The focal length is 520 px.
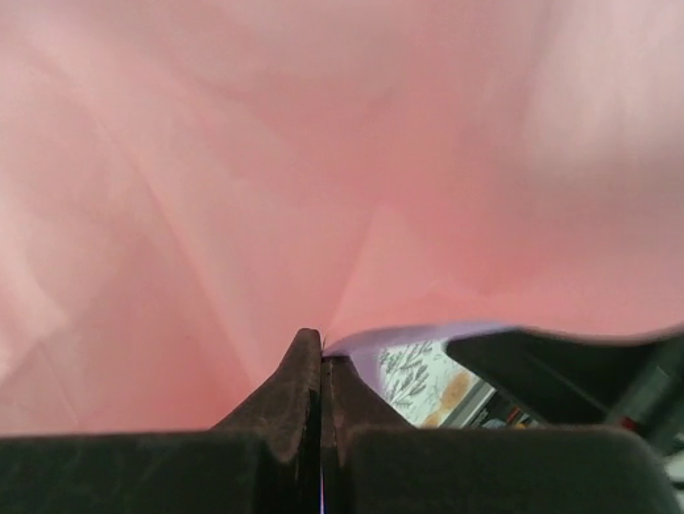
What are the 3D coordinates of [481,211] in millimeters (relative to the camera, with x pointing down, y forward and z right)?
(-21, 244, 65)

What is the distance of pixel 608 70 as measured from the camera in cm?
24.2

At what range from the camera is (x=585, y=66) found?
0.792 feet

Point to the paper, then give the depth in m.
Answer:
(164, 198), 0.211 m

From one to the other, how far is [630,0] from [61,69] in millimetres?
236

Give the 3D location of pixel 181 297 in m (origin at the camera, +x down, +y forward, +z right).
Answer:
(0.018, 0.224, -0.071)

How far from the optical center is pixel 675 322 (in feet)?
0.708

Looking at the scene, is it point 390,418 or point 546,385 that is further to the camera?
point 546,385

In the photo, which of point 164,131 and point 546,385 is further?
point 546,385

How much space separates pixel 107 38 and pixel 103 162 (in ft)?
0.144

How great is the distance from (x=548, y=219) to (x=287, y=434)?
209mm

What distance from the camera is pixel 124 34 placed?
0.603 feet

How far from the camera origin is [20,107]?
168 mm

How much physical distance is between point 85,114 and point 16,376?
105 millimetres

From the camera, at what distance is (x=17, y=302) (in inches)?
7.31

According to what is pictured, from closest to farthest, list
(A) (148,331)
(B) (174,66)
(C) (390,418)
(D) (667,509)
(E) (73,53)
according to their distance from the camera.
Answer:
(D) (667,509) < (C) (390,418) < (E) (73,53) < (B) (174,66) < (A) (148,331)

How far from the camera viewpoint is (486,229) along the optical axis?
24.3 centimetres

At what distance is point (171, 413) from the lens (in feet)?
0.768
